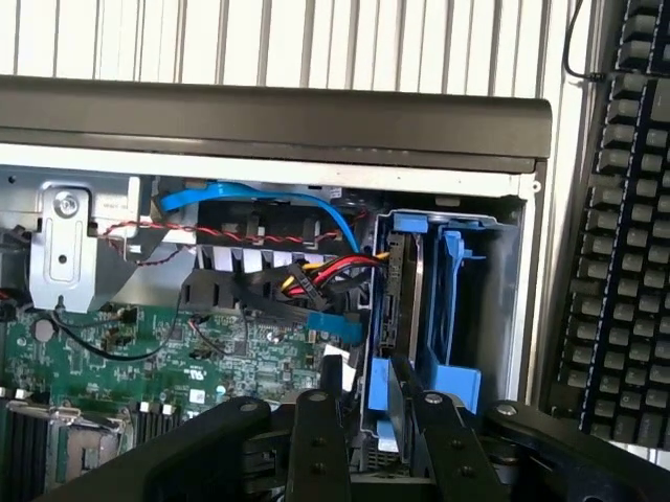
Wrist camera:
> Tell me the distance between the surface at <623, 185> and the disk at <397, 303>. Roughly is fine.
23 cm.
> Where along the depth axis is the surface at <173, 332>, counting from the camera? Roughly is fine.
36 cm.
> please estimate depth for the keyboard at <623, 209>
Roughly is fine.
32 cm.
> Guess how far the disk at <397, 303> is from the lens. Roughly is fine.
21 cm.
> Which one's further back, the surface at <58, 154> or the surface at <623, 185>?
The surface at <623, 185>.
> what's the real distance the keyboard at <623, 209> to the surface at <58, 154>
Roughly is fine.
38 cm.
> Along the viewing direction, how far away is the surface at <193, 70>? Roughly is fine.
38 cm.
